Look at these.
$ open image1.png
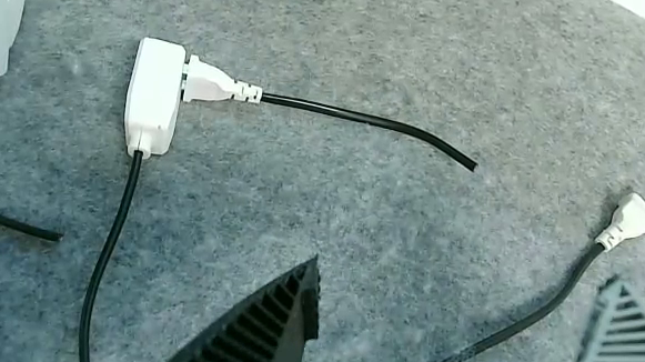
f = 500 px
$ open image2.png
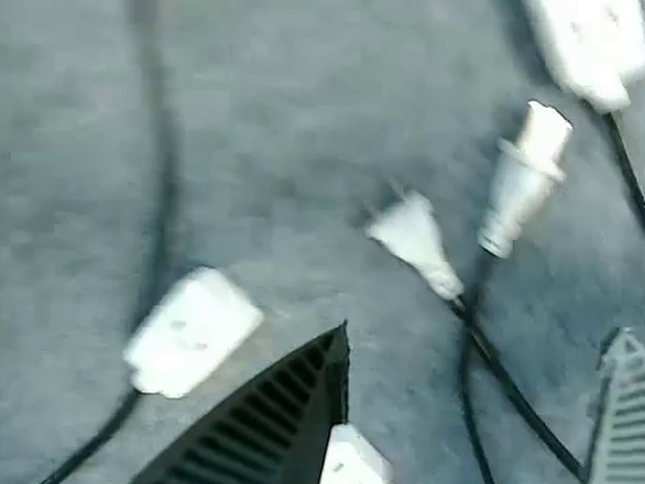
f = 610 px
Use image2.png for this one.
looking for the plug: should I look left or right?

right

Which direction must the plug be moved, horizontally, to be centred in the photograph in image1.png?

right

